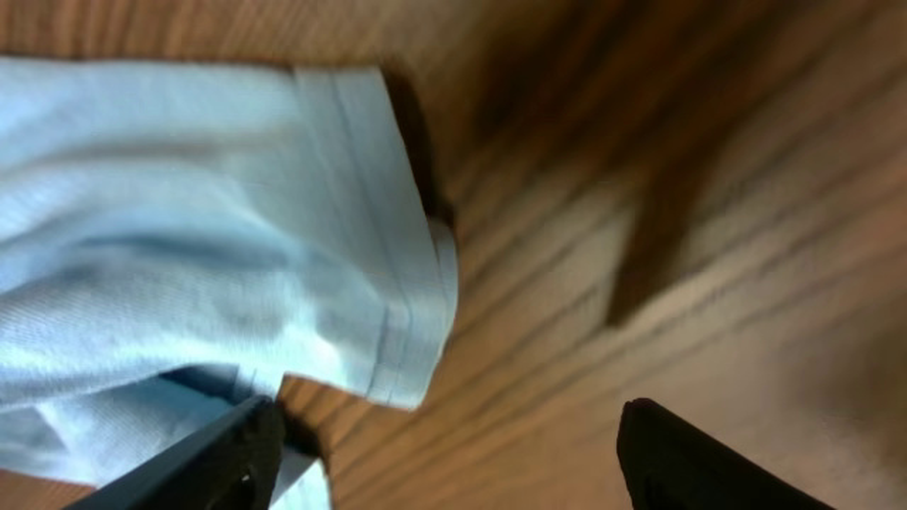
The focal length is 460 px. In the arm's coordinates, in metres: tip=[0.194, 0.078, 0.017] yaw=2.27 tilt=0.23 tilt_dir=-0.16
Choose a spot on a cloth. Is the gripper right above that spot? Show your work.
Cloth: pixel (224, 254)
Spot straight below the gripper: (469, 329)
Error right in the image ≈ -0.063 m
Error up in the image ≈ 0.017 m
Image right, in the arm's axes = (cos(yaw), sin(yaw)) = (cos(2.27), sin(2.27)) = (-0.644, 0.765)
Image up, in the arm's axes = (-sin(yaw), cos(yaw)) = (-0.765, -0.644)
Move = error right × image right + error up × image up = -0.063 × (-0.644, 0.765) + 0.017 × (-0.765, -0.644) = (0.028, -0.059) m
Goal = tip + move = (0.194, 0.078) + (0.028, -0.059) = (0.222, 0.019) m
Length of the move = √(0.028² + (-0.059)²) = 0.065 m
Lined up (within 0.02 m)? 0.065 ≥ 0.02, so no
